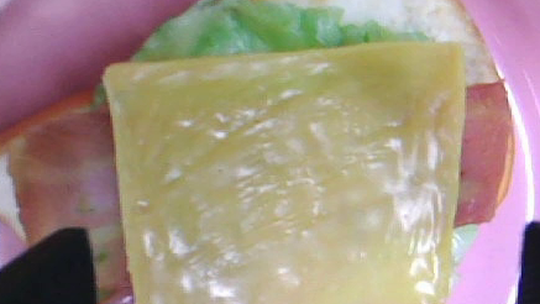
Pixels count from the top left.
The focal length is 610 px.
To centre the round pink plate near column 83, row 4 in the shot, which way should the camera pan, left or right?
left
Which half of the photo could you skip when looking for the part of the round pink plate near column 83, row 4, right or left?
right
